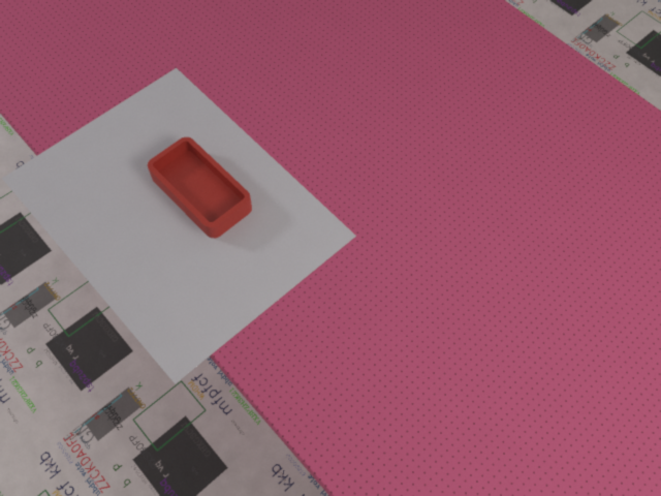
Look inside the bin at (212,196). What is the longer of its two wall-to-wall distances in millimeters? Roughly 155 millimeters.
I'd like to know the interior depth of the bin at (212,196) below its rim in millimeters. Roughly 27 millimeters.
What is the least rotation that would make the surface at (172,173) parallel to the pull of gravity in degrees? Roughly 90 degrees.
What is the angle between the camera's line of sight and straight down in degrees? Roughly 28 degrees.
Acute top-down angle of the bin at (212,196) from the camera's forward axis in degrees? Roughly 45 degrees.
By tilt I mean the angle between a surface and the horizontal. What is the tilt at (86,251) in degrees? Roughly 0 degrees.
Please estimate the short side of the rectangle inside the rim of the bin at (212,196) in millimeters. Roughly 73 millimeters.
